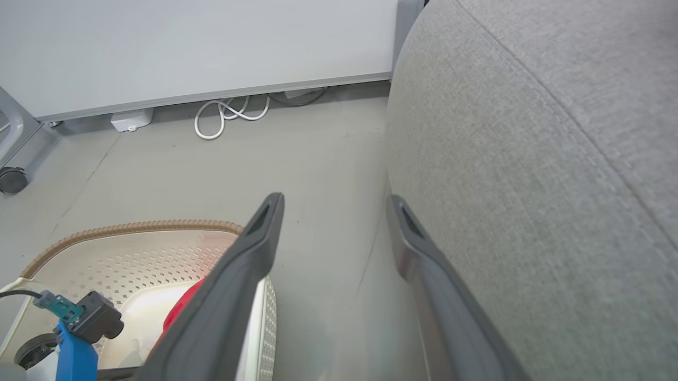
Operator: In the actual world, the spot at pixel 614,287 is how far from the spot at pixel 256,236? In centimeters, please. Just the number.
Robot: 12.2
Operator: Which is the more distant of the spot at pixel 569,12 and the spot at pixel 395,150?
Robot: spot at pixel 395,150
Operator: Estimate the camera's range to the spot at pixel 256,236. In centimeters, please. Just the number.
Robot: 8.2
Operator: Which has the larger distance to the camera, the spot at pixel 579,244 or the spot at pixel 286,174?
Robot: spot at pixel 286,174
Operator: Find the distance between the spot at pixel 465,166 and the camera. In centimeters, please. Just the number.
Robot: 16.0
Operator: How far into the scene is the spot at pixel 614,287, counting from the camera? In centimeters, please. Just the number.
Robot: 8.2
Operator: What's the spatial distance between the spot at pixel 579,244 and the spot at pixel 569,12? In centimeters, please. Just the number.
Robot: 14.4
